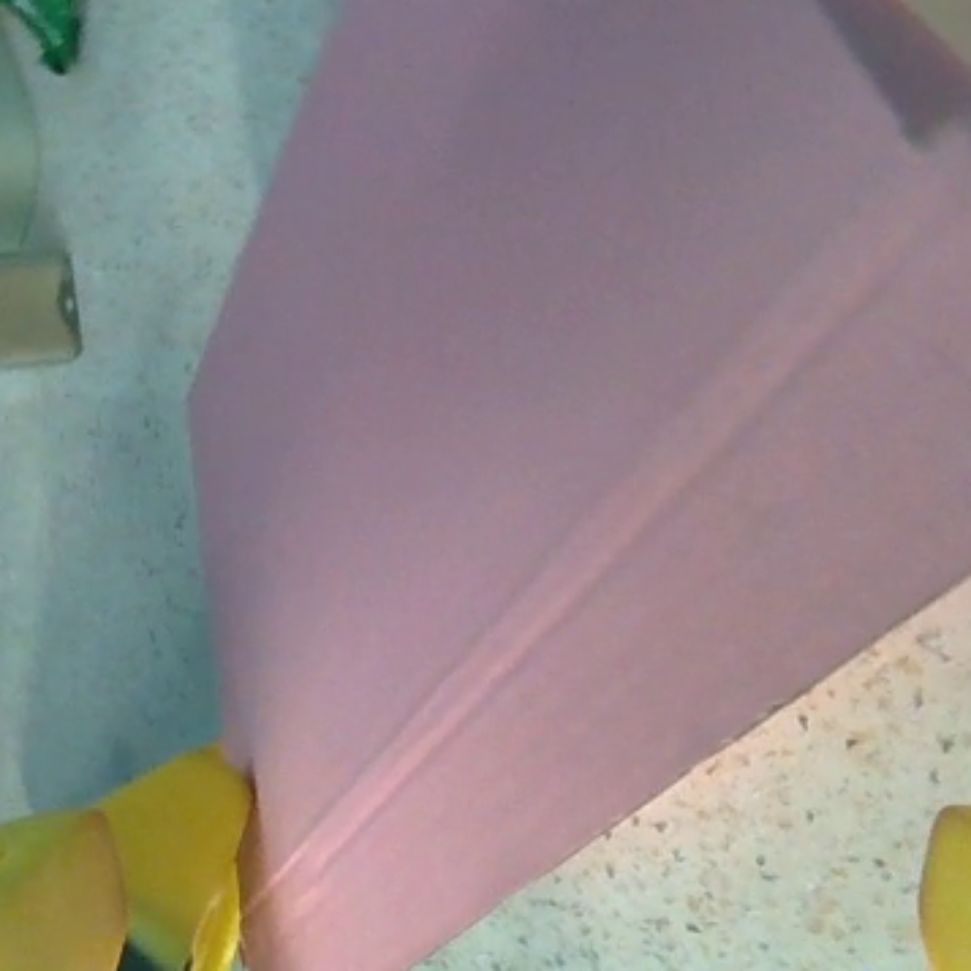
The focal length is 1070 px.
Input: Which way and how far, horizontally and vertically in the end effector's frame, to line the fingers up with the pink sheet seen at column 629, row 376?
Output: 0.4 in right / 1.3 in up
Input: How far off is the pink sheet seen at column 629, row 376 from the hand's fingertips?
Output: about 1.9 in
